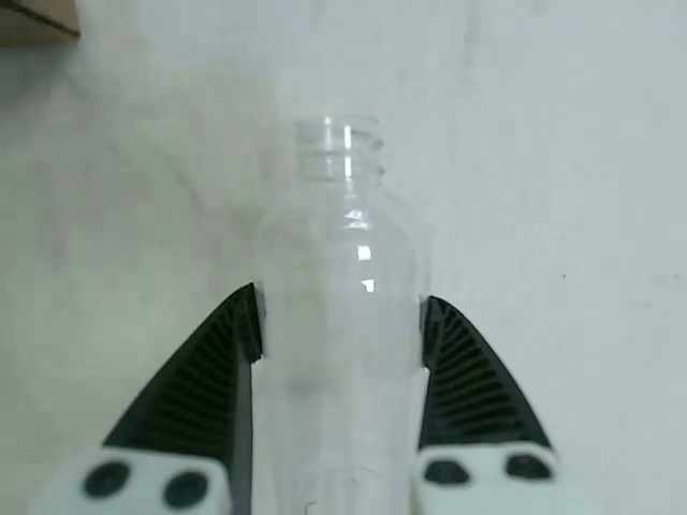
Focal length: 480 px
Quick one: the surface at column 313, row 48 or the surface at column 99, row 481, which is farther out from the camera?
The surface at column 313, row 48, by depth.
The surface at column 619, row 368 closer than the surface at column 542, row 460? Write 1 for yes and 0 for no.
0
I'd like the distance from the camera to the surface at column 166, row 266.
17.0 centimetres or so.
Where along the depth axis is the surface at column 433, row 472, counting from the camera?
Maybe 7.8 centimetres.
